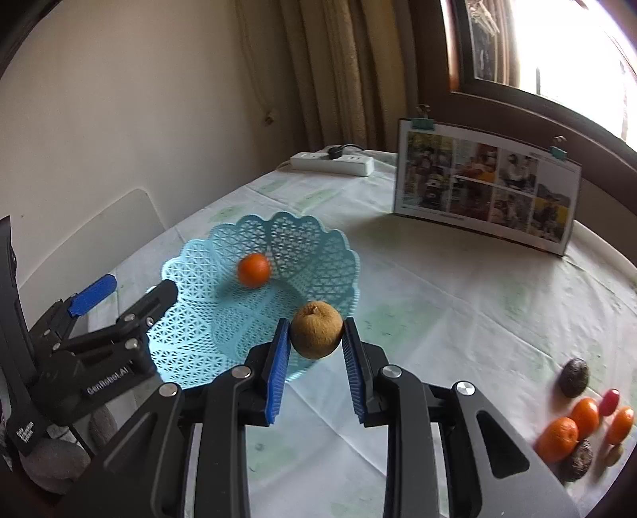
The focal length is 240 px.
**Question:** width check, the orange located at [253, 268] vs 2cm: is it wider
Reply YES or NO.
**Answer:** YES

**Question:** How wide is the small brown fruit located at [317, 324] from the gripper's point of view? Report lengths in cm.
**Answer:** 2.4

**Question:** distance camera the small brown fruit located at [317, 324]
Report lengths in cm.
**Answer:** 10.8

